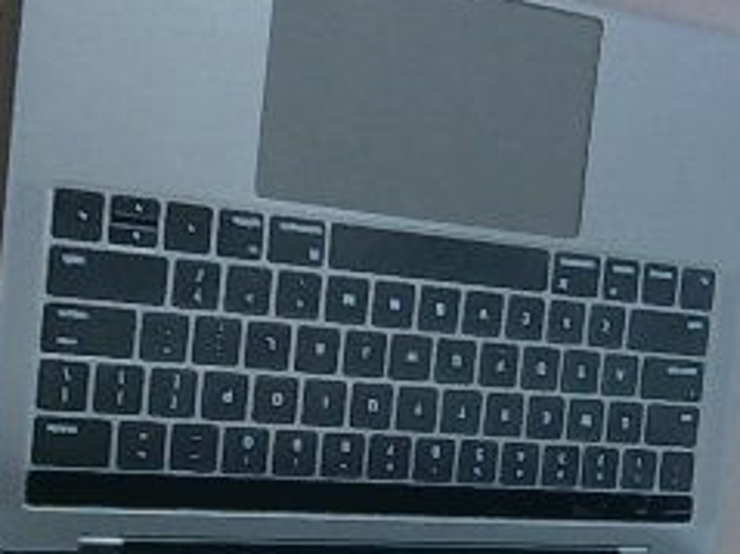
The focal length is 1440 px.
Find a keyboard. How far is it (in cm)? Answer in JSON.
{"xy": [239, 357], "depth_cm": 49.5}
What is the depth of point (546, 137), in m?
0.541
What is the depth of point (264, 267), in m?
0.496
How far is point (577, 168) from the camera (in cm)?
54.8
